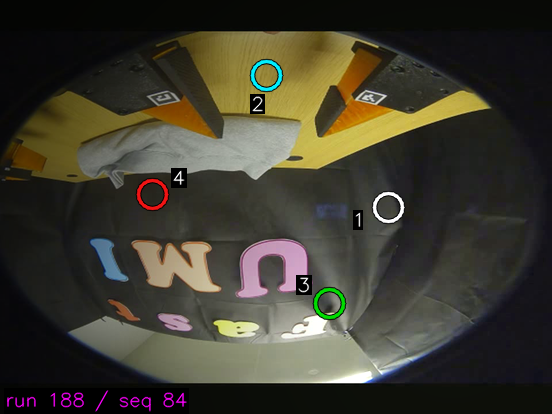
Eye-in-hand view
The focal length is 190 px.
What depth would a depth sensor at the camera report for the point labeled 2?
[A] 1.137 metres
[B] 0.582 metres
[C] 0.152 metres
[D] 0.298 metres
C
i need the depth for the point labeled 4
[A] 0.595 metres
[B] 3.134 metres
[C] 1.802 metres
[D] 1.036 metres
A
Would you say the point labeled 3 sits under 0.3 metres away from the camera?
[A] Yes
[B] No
B
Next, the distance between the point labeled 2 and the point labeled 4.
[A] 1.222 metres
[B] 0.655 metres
B
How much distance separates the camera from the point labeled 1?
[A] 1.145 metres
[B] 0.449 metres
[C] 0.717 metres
C
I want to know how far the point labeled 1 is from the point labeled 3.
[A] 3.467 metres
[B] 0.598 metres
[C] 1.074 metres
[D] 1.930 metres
B
